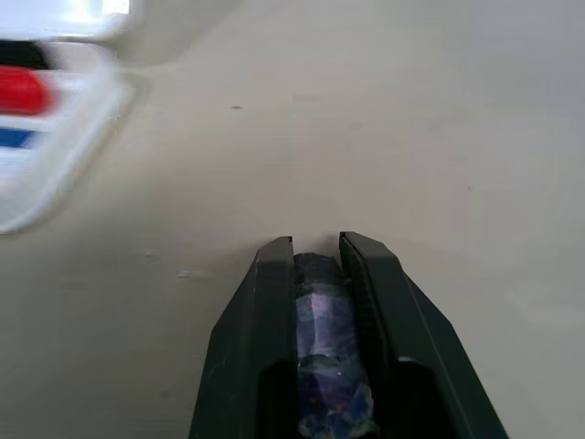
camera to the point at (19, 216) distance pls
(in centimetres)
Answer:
10.6 centimetres
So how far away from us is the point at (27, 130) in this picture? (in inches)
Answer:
4.9 inches
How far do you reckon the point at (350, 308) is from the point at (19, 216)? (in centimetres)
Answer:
10.1 centimetres
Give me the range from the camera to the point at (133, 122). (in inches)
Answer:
5.2 inches
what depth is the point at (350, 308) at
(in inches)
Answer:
3.0 inches
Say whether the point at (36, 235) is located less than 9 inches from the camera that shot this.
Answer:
Yes
